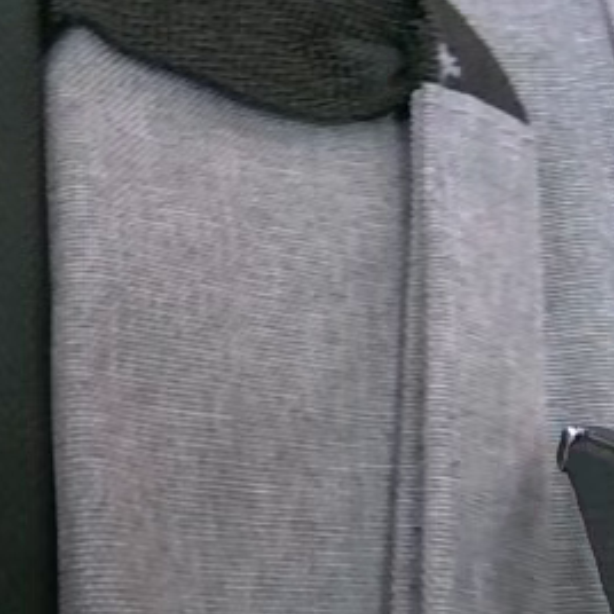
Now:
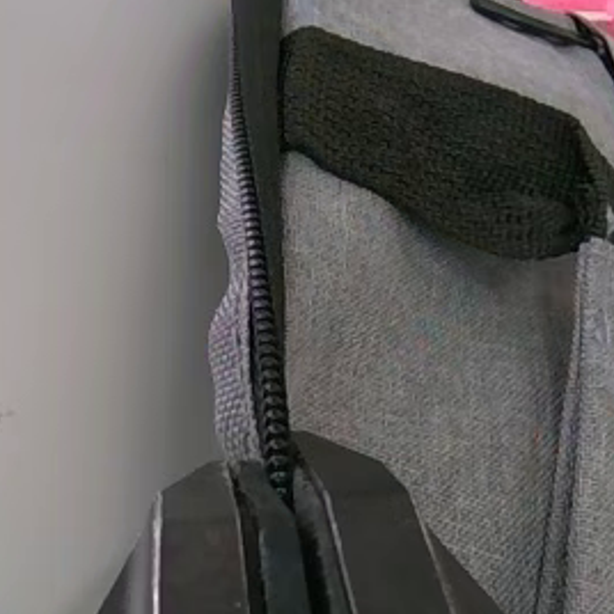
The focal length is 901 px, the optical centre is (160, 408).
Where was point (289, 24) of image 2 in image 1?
out of view
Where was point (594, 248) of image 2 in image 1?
moved
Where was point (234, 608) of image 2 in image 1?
on the gripper
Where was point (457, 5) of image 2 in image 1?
out of view
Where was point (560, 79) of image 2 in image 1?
out of view
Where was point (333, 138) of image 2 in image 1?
moved
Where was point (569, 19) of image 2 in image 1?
out of view
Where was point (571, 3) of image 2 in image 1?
out of view
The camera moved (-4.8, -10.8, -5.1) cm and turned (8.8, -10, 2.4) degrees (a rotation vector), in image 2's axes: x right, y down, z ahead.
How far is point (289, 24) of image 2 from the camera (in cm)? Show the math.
Same point in image 1: out of view, so can't triangulate
Depth ≈ 14.5 cm
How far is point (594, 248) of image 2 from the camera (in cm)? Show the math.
Same point in image 1: it moved, so can't triangulate
Depth ≈ 13.1 cm
